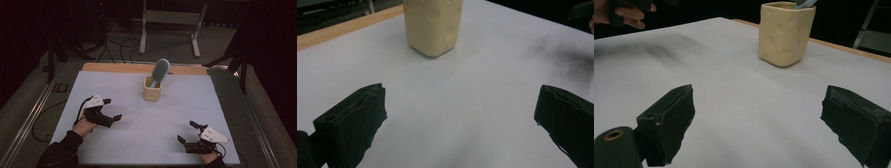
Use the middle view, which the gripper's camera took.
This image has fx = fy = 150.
So how far is the spot at (x=353, y=150) from the cup near (x=433, y=26)? (in cm) Roughly is fine.
=> I'd say 21 centimeters.
Determine whether the spot at (x=476, y=127) is located at a distance greater than 40 centimeters from the camera. (yes/no)
=> no
please estimate depth for the cup near (x=433, y=26)
(in cm) Roughly is fine.
=> 24 centimeters.
Report the depth value at the spot at (x=452, y=11). (in cm) Roughly is fine.
=> Looks like 25 centimeters.
Camera distance of the spot at (x=374, y=64)? (in cm) Roughly is fine.
=> Roughly 27 centimeters from the viewpoint.
Guess how far the spot at (x=353, y=150) is from the lens. (in cm) Roughly is fine.
=> Close to 6 centimeters.
